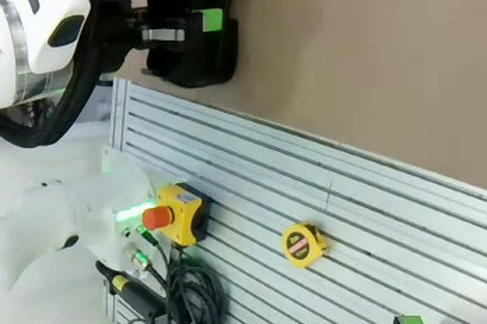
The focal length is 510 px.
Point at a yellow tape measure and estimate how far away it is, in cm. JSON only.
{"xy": [302, 245], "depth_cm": 68.8}
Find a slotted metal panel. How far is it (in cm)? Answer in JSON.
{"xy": [388, 235], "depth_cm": 61.7}
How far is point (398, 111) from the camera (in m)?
0.43
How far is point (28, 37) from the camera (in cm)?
33.0
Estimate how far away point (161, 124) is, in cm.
88.9
